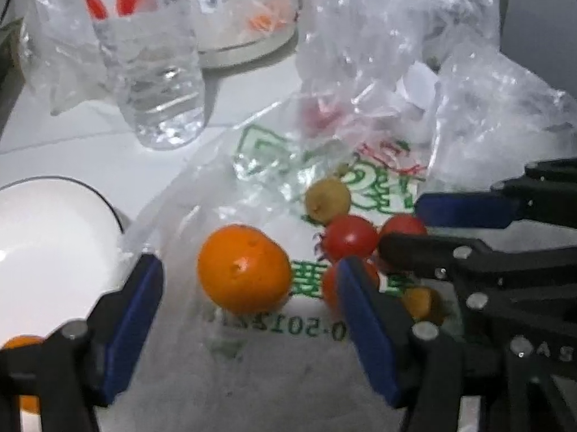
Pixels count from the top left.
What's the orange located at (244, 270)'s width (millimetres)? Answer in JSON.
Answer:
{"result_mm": 44}
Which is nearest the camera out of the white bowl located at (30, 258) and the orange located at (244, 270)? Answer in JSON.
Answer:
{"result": "orange"}
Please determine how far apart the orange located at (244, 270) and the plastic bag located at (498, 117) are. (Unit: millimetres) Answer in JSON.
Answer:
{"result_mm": 199}
